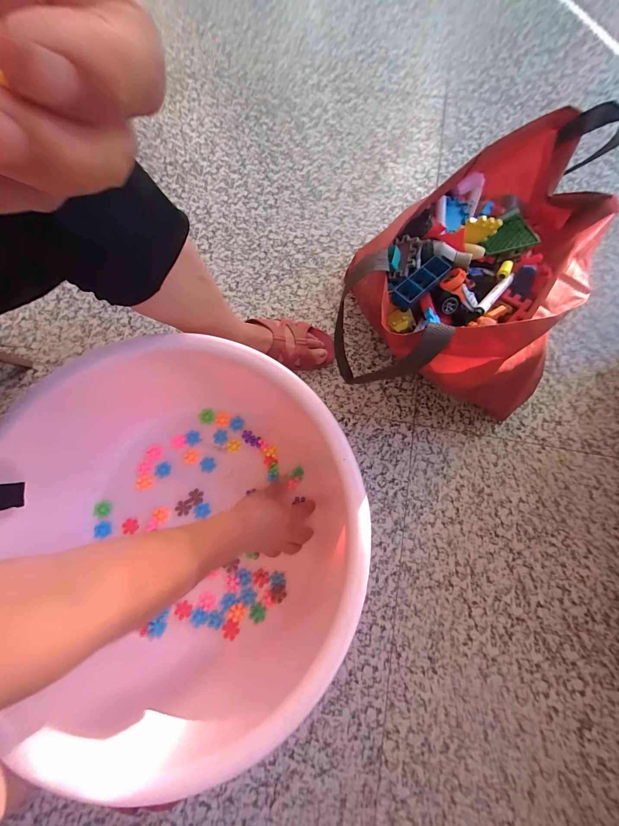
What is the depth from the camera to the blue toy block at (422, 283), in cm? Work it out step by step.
Edge pixels: (394, 305), (446, 258)
Real size across the view ≈ 8.0 cm
Size in pixels = √((446 − 394)² + (305 − 258)²) = 70 px
Focal length ≈ 310 px
Depth = focal length × real size / size in pixels = 310 × 8.0 / 70 = 35.4 cm
